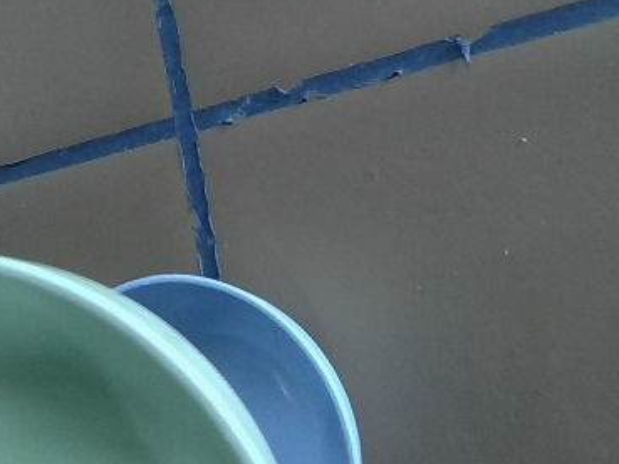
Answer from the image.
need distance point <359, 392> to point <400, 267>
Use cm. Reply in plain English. About 5.5 cm, straight-line.
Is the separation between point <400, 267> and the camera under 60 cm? yes
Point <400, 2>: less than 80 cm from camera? yes
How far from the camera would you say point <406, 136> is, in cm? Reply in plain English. Maybe 32.5 cm.
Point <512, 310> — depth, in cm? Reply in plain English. The camera is 31.4 cm from point <512, 310>.
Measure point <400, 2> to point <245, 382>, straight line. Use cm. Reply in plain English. approx 17.4 cm
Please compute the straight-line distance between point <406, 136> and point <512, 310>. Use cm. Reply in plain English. Around 8.0 cm, point to point.
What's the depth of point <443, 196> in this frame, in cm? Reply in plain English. It's roughly 32.1 cm from the lens.
